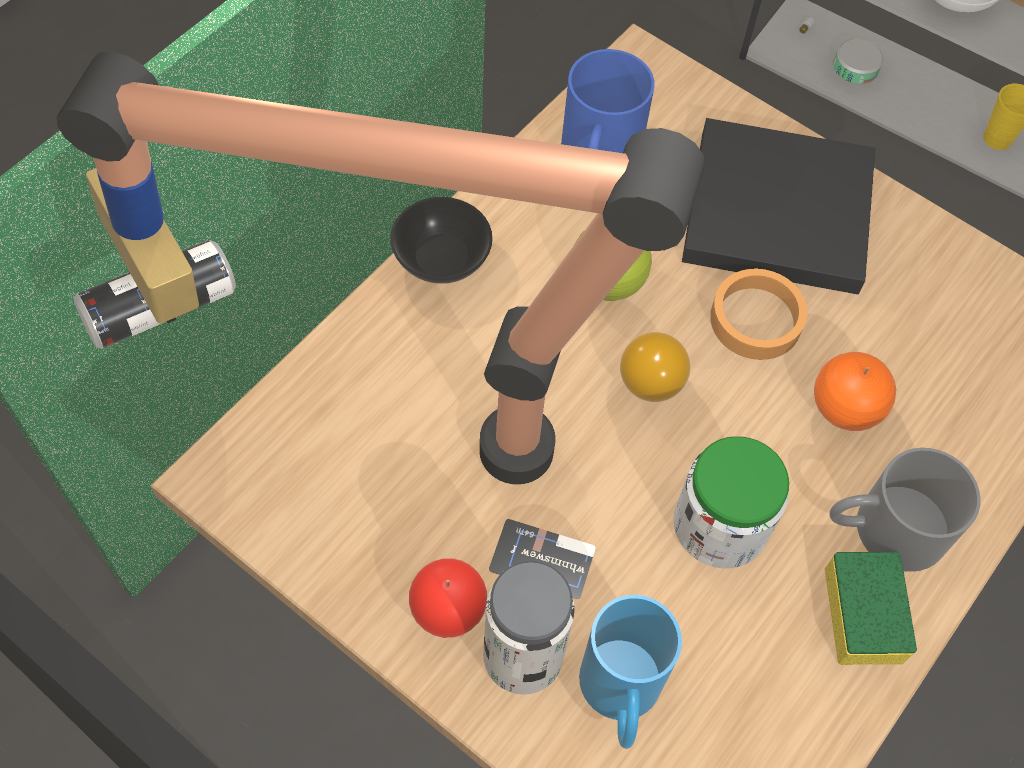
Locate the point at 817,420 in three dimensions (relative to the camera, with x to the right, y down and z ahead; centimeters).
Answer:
(29.5, 3.5, 124.5)

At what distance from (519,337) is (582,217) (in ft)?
1.23

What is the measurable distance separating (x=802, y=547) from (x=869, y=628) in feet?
0.34

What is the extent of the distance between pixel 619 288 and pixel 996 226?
1.23m

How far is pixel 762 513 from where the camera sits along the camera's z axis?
3.545 feet

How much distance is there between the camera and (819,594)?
45.61 inches

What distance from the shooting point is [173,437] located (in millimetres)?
1662

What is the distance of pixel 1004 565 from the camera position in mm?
1923

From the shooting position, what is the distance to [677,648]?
1013 mm

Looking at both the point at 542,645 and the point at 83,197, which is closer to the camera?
the point at 542,645

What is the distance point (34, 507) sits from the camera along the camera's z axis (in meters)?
1.91

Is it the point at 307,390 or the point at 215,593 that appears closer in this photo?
the point at 307,390

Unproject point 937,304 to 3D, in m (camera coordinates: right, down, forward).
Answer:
(0.434, -0.081, 1.315)

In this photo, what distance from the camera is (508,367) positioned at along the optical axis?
1.02 meters

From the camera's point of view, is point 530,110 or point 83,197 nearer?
point 83,197

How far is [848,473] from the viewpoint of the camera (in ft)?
4.00

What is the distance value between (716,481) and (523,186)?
0.37 metres
